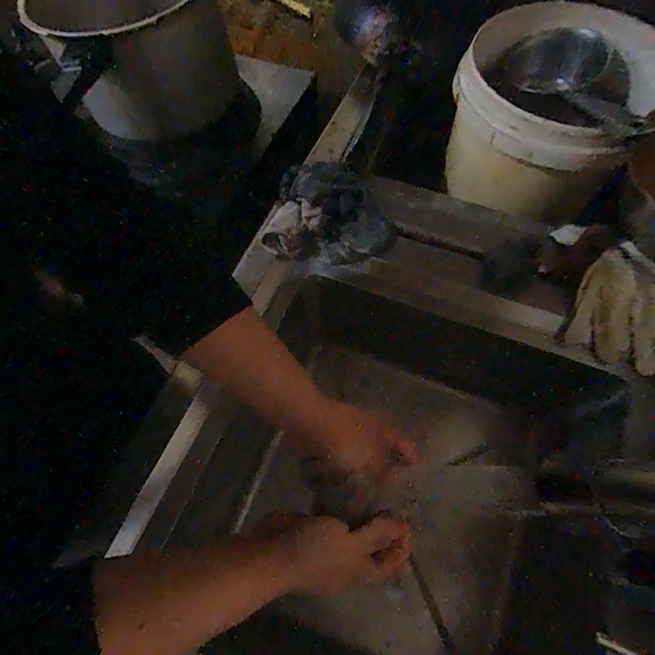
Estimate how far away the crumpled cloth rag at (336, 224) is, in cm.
51.9
